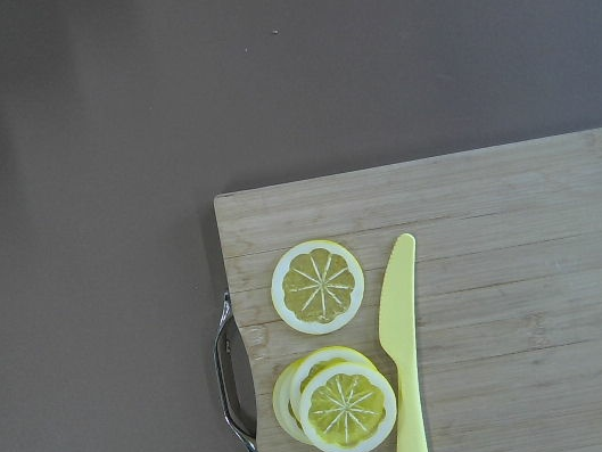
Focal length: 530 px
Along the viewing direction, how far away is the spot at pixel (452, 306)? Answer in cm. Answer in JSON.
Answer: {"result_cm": 33}
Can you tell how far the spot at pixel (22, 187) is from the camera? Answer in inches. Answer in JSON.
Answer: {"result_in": 14}
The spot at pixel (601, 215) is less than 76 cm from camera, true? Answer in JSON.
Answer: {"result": true}
